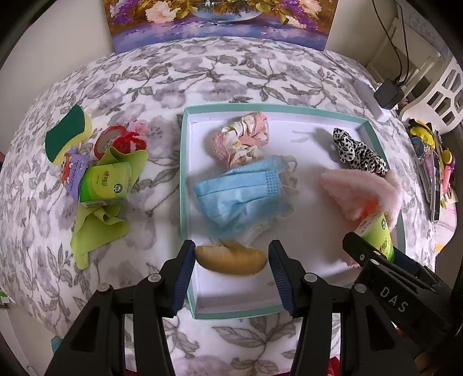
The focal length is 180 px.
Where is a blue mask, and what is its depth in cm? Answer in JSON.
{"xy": [248, 196], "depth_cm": 15.2}
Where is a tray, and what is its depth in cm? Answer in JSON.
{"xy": [301, 132], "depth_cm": 22.6}
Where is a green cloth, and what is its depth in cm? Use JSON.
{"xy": [98, 226], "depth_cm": 17.0}
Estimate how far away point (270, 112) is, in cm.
21.5
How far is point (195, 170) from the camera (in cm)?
20.2
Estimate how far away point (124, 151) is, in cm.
18.4
